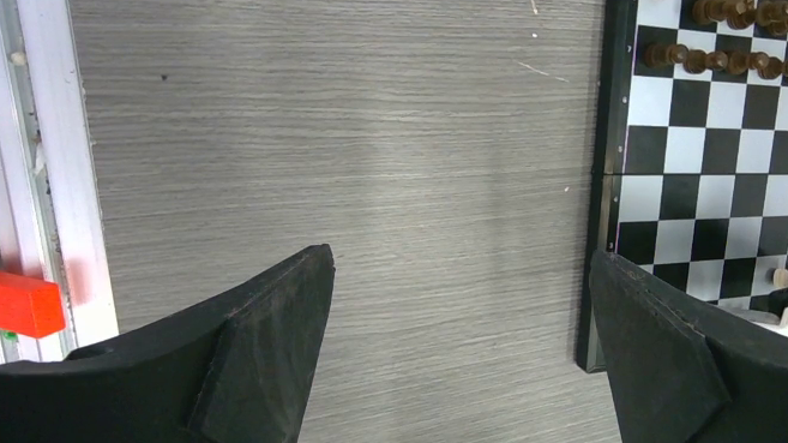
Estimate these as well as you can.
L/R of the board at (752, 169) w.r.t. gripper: Right
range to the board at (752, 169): 37.8 centimeters
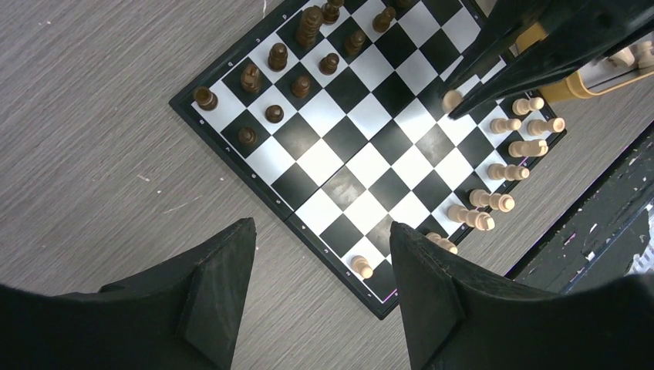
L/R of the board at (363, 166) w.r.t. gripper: Right
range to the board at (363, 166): 31.4 centimeters
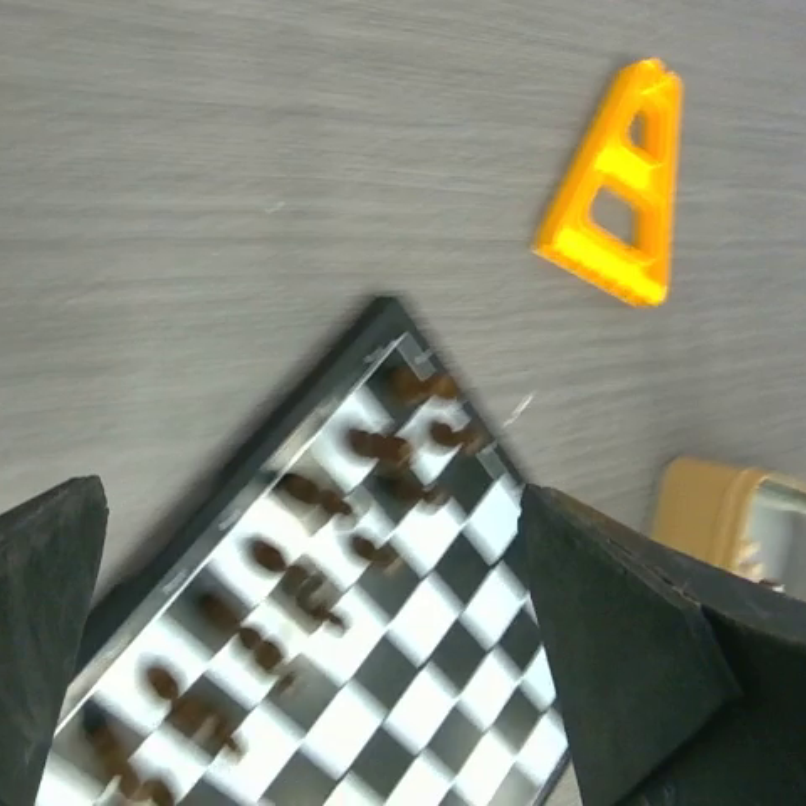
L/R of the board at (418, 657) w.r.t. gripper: Right
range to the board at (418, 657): 35.1 centimeters
